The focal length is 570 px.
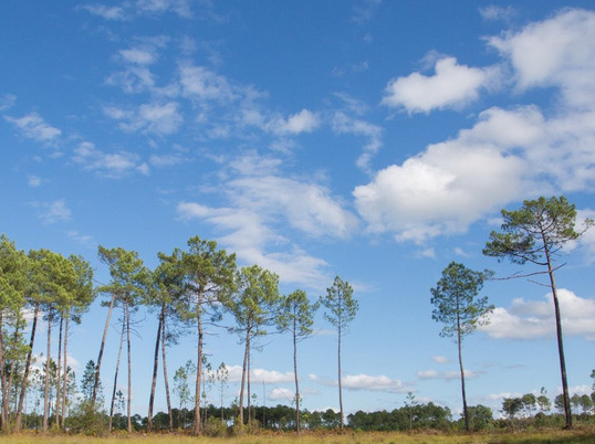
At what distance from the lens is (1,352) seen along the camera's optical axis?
4409cm

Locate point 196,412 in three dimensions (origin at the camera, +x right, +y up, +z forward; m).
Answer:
(-8.72, -16.42, 46.04)

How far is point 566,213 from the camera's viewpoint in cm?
4107

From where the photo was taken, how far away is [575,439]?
3622cm

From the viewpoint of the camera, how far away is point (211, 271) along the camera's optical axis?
49227 mm

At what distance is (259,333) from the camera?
55.0 m

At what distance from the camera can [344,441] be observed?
1643 inches

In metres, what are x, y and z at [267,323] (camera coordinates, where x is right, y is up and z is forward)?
(-3.20, -10.38, 55.92)

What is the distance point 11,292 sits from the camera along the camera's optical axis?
43474 millimetres

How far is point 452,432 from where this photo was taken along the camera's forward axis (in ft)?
152

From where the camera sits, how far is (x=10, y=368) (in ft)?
188
